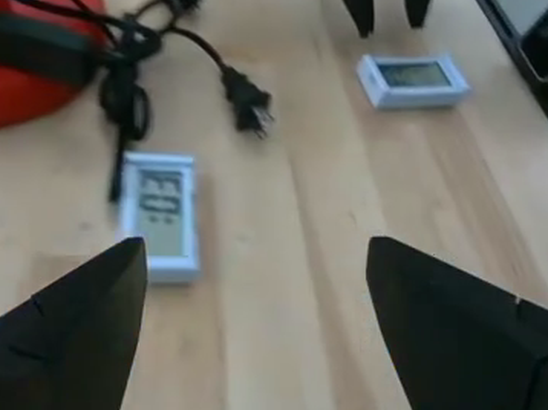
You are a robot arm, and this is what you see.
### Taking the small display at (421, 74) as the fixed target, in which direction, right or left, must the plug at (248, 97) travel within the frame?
right

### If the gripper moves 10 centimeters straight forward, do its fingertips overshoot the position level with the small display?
no

